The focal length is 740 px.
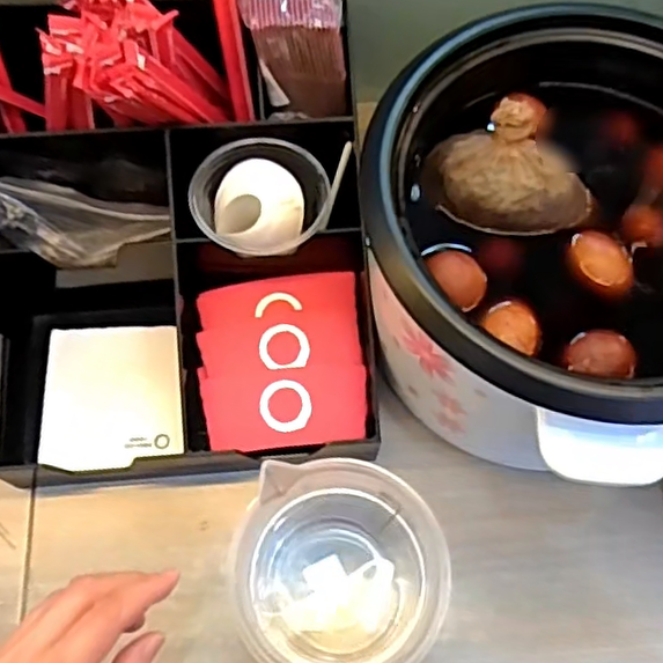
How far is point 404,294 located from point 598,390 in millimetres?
115

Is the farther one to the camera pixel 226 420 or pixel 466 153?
pixel 226 420

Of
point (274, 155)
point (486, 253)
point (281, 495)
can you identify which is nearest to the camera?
point (281, 495)

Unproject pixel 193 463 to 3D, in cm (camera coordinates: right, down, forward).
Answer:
(-9.9, 9.5, 54.1)

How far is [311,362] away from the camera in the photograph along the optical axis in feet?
1.876

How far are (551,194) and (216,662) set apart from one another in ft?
1.303

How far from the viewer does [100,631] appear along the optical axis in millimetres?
342

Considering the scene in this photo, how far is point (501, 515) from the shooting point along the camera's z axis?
56.4 cm

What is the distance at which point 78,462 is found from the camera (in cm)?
58.2

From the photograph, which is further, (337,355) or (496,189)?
(337,355)

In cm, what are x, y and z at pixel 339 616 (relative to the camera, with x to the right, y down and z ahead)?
(0.6, 19.2, 51.0)

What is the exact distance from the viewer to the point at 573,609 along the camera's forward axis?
1.814ft

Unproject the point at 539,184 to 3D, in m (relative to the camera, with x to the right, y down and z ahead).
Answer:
(0.129, -0.091, 0.459)

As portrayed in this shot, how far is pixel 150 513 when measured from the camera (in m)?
0.578

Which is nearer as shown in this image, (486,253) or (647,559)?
(486,253)

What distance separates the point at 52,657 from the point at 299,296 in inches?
12.76

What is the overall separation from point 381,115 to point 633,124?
7.70 inches

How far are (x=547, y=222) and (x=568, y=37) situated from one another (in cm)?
12.4

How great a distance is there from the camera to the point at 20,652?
1.091ft

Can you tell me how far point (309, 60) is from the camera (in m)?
0.526

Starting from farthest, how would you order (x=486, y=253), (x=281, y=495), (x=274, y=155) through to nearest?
(x=274, y=155), (x=486, y=253), (x=281, y=495)

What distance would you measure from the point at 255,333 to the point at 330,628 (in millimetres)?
219

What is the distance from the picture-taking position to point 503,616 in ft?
1.798
